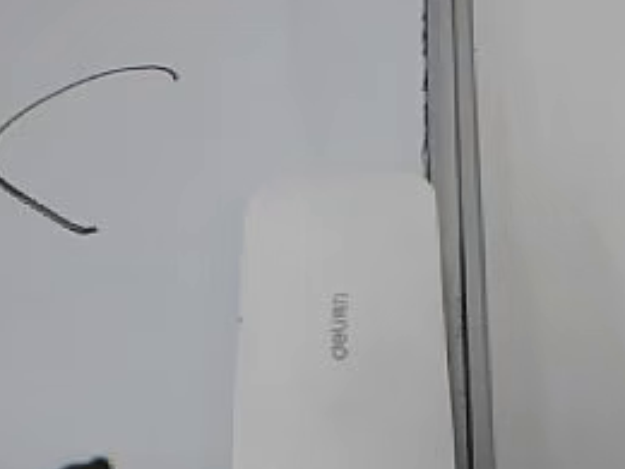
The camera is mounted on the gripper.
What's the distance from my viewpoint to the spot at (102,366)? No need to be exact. ~15 in
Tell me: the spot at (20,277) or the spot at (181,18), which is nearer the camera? the spot at (20,277)
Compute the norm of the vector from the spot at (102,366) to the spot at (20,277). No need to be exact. ~2 in
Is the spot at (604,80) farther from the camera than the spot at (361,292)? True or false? true
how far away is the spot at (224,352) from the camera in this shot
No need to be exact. ~15 in
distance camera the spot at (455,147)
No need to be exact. ~16 in
